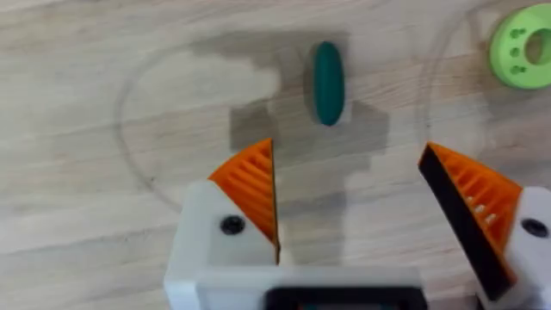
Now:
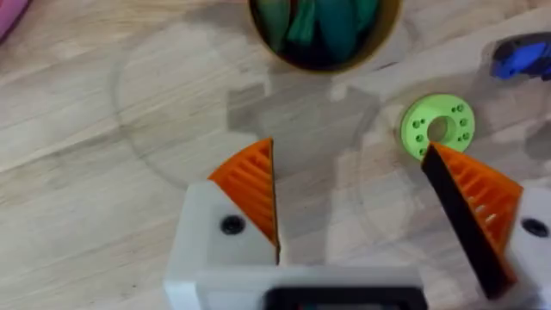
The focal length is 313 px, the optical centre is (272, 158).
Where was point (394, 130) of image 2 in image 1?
[483, 43]
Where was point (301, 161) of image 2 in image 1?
[373, 63]
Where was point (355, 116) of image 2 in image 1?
[443, 22]
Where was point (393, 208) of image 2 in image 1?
[462, 137]
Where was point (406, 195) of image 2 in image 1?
[480, 124]
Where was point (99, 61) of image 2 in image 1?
out of view
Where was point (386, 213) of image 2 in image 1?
[453, 141]
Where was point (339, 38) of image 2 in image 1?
out of view
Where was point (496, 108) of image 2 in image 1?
out of view
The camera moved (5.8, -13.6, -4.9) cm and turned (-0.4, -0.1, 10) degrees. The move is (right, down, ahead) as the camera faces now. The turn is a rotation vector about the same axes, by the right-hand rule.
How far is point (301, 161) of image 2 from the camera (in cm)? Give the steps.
In image 1: (373, 63)
Lens distortion: small
With the camera's turn undone = (373, 63) rotated by (0.4, 0.1, -10) degrees = (356, 44)
Disparity in y = 44 - 161 = -117 px
Pixels from centre = 44 - 158 = -114 px
Depth = (focal length * move down - pixels from centre * move ahead) / disparity = (313 * (-13.6) - (-114) * (-4.9)) / (-117) = (-4256.8 - 558.6) / (-117) = -4815.4 / (-117) = 41.2 cm
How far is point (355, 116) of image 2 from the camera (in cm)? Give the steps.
In image 1: (443, 22)
Lens distortion: small
With the camera's turn undone = (443, 22) rotated by (0.4, 0.1, -10) degrees = (418, -9)
Disparity in y = -9 - 116 = -125 px
Pixels from centre = -9 - 158 = -167 px
Depth = (focal length * move down - pixels from centre * move ahead) / disparity = (313 * (-13.6) - (-167) * (-4.9)) / (-125) = (-4256.8 - 818.3) / (-125) = -5075.1 / (-125) = 40.6 cm
